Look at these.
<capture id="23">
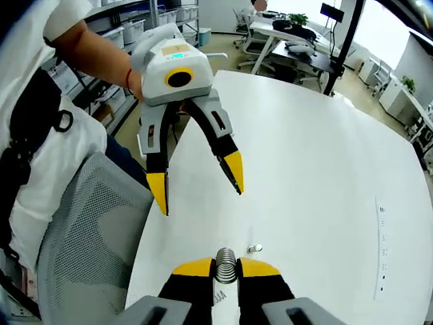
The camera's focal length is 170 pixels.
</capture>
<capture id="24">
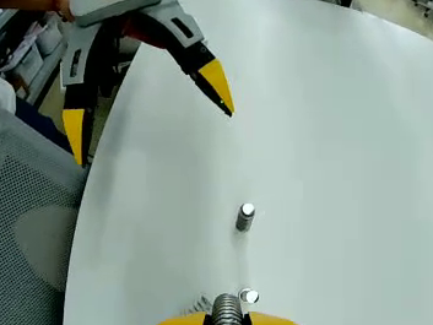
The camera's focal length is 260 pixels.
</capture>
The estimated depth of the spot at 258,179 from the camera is 31.5 centimetres.
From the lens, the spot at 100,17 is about 18.2 centimetres away.
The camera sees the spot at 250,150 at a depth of 33.6 centimetres.
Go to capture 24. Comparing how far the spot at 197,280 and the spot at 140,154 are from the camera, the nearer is the spot at 197,280.
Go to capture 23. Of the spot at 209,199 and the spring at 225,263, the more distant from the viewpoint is the spot at 209,199.
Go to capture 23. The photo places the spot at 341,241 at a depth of 26.1 centimetres.
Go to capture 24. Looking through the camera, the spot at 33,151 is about 26.4 centimetres away.
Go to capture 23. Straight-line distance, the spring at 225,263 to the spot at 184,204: 23.1 centimetres.
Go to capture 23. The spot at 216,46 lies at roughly 279.5 centimetres from the camera.
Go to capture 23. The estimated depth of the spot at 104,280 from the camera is 21.5 centimetres.
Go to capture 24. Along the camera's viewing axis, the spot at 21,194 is 25.4 centimetres out.
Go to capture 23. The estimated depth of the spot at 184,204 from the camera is 31.9 centimetres.
